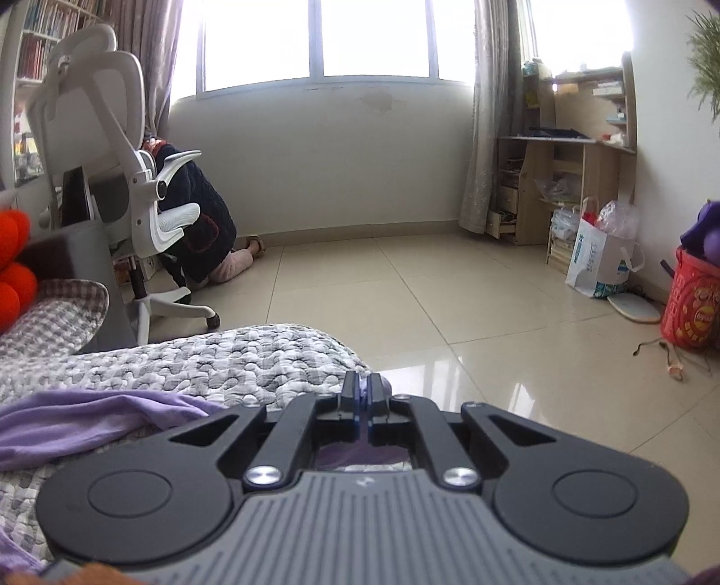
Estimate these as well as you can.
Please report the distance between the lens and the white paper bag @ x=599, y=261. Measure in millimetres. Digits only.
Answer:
1159
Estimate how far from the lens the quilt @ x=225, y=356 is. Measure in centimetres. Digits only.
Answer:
31.6
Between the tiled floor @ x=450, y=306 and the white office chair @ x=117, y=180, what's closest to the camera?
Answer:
white office chair
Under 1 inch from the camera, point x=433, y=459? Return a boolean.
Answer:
false
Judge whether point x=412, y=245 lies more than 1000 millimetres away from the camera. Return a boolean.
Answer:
true
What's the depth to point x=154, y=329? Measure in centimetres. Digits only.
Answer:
113.3
